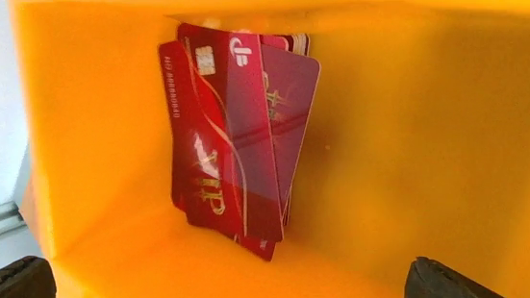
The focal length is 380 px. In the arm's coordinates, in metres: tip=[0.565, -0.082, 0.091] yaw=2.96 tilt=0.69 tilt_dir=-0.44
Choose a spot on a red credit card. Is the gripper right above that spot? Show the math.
Red credit card: at (226, 59)
Where the gripper would land: (342, 192)
Gap right in the image ≈ -0.043 m
Gap up in the image ≈ 0.050 m
Image right, in the arm's axes = (cos(yaw), sin(yaw)) = (cos(2.96), sin(2.96)) = (-0.984, 0.181)
Image up, in the arm's axes = (-sin(yaw), cos(yaw)) = (-0.181, -0.984)
Move = gap right × image right + gap up × image up = -0.043 × (-0.984, 0.181) + 0.050 × (-0.181, -0.984) = (0.033, -0.057) m
Goal = tip + move = (0.565, -0.082) + (0.033, -0.057) = (0.598, -0.139) m
Distance to move = √(0.033² + (-0.057)²) = 0.066 m
Lined up (within 0.02 m)? 0.066 ≥ 0.02, so no
